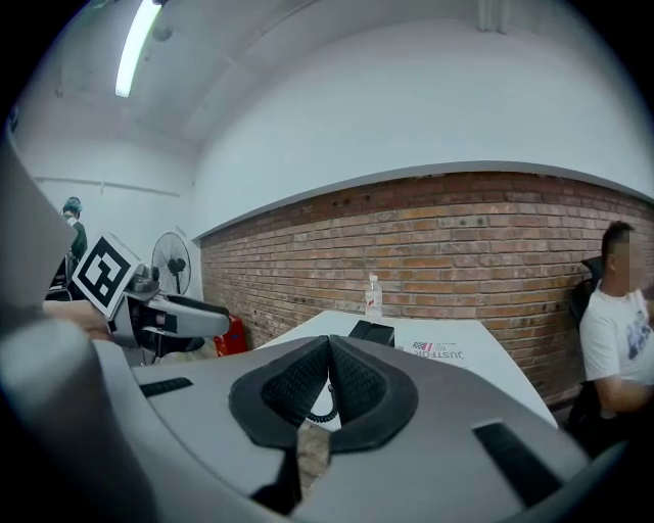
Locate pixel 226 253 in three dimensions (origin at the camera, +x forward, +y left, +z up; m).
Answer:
(1.559, 1.144, 0.076)

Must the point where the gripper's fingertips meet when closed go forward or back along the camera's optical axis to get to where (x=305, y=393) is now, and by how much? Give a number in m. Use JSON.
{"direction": "back", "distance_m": 0.031}

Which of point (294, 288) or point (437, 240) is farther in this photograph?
point (294, 288)

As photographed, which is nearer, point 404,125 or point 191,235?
point 404,125

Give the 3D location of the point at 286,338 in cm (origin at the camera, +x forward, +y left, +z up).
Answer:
(57.4, 16.6, -31.6)

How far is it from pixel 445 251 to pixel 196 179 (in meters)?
3.284

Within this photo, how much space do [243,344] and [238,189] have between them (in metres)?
1.443

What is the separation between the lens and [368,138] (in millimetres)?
631

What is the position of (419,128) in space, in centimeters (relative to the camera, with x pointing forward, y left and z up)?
(51.1, -41.6, 60.2)

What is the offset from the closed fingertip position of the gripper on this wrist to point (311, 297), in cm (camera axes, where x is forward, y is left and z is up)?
(86.3, 10.0, -18.6)

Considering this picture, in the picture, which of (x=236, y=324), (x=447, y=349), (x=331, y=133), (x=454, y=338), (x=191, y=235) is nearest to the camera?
(x=447, y=349)

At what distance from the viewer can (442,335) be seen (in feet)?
1.585

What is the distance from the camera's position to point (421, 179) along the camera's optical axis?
0.647m

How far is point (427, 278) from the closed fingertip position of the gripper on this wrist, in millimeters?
718

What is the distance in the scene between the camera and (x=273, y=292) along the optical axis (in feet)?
3.774

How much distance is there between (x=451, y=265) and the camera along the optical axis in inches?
23.39

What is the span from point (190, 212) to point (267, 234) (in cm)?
200.3

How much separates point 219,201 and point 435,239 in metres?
1.874

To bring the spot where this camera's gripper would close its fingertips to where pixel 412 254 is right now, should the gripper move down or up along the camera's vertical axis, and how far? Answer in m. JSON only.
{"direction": "up", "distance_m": 0.080}

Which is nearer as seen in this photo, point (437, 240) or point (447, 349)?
point (447, 349)

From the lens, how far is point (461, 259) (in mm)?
570

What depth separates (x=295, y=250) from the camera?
1.032m

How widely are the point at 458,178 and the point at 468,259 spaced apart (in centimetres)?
39.3

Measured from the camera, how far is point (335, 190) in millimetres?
818

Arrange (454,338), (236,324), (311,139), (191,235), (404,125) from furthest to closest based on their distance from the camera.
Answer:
(191,235) > (236,324) > (311,139) > (404,125) > (454,338)

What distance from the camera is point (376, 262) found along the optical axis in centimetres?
76.8

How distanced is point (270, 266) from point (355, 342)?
116.5 cm
